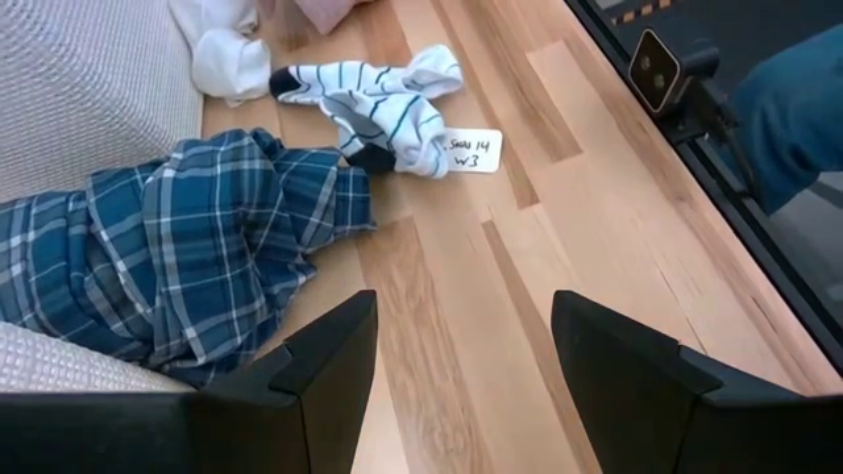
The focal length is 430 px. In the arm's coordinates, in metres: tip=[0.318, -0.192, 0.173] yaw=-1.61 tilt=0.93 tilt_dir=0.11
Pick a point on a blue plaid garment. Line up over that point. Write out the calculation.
Blue plaid garment: at (156, 267)
Going straight down, the gripper lands at: (499, 424)
Offset right in the picture ≈ -0.168 m
Offset up in the picture ≈ 0.064 m
Picture right, in the arm's axes = (cos(yaw), sin(yaw)) = (cos(-1.61), sin(-1.61)) = (-0.039, -0.999)
Picture up, in the arm's axes = (-sin(yaw), cos(yaw)) = (0.999, -0.039)
Move = offset right × picture right + offset up × picture up = -0.168 × (-0.039, -0.999) + 0.064 × (0.999, -0.039) = (0.070, 0.165) m
Target = tip + move = (0.318, -0.192) + (0.070, 0.165) = (0.388, -0.027) m
Length of the move = √(0.070² + 0.165²) = 0.179 m
Lined up before moving (within 0.02 m)? 0.179 ≥ 0.02, so no
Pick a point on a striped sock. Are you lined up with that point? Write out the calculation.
Striped sock: at (370, 98)
Going straight down, the gripper lands at: (499, 424)
Offset right in the picture ≈ -0.066 m
Offset up in the picture ≈ 0.199 m
Picture right, in the arm's axes = (cos(yaw), sin(yaw)) = (cos(-1.61), sin(-1.61)) = (-0.039, -0.999)
Picture up, in the arm's axes = (-sin(yaw), cos(yaw)) = (0.999, -0.039)
Move = offset right × picture right + offset up × picture up = -0.066 × (-0.039, -0.999) + 0.199 × (0.999, -0.039) = (0.201, 0.058) m
Target = tip + move = (0.318, -0.192) + (0.201, 0.058) = (0.519, -0.134) m
Length of the move = √(0.201² + 0.058²) = 0.209 m
Lined up (within 0.02 m)? 0.209 ≥ 0.02, so no
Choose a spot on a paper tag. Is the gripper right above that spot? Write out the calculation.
Paper tag: at (472, 144)
Going straight down, the gripper lands at: (499, 424)
Offset right in the picture ≈ -0.003 m
Offset up in the picture ≈ 0.198 m
Picture right, in the arm's axes = (cos(yaw), sin(yaw)) = (cos(-1.61), sin(-1.61)) = (-0.039, -0.999)
Picture up, in the arm's axes = (-sin(yaw), cos(yaw)) = (0.999, -0.039)
Move = offset right × picture right + offset up × picture up = -0.003 × (-0.039, -0.999) + 0.198 × (0.999, -0.039) = (0.198, -0.005) m
Target = tip + move = (0.318, -0.192) + (0.198, -0.005) = (0.516, -0.197) m
Length of the move = √(0.198² + (-0.005)²) = 0.198 m
Lined up (within 0.02 m)? 0.198 ≥ 0.02, so no
